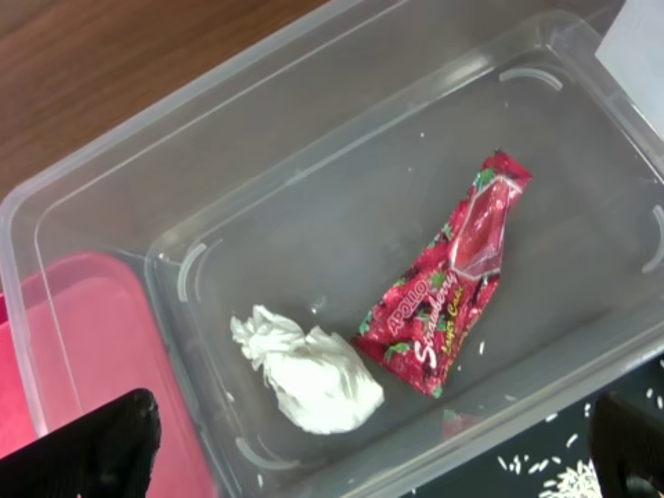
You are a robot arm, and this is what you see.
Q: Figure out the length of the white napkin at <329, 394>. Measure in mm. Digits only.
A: 81
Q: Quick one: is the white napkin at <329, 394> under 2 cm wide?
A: No.
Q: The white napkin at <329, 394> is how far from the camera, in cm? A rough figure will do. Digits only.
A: 21
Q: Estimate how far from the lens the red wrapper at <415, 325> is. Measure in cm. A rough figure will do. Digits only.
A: 24
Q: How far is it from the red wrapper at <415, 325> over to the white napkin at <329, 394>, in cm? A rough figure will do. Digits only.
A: 6
